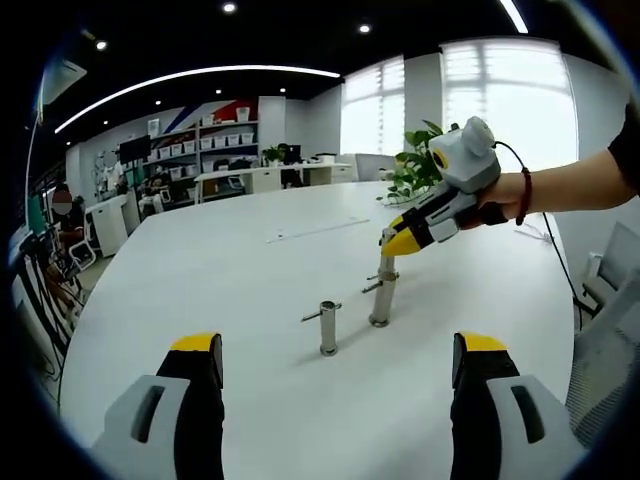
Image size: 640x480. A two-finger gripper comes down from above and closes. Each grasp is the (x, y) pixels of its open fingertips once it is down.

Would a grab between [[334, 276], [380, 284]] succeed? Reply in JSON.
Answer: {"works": false, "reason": "misses"}

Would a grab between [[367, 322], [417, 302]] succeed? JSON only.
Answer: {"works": false, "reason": "slips"}

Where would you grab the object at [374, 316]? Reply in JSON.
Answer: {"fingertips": [[354, 308], [402, 290]]}

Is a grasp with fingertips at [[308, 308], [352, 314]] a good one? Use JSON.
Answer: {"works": false, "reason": "misses"}

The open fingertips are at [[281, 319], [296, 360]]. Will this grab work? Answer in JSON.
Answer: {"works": false, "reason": "misses"}

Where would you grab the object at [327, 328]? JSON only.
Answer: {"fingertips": [[299, 354], [348, 313]]}

